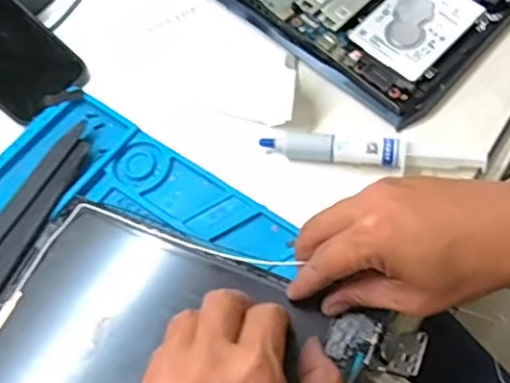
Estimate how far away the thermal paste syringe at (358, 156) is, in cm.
45.5
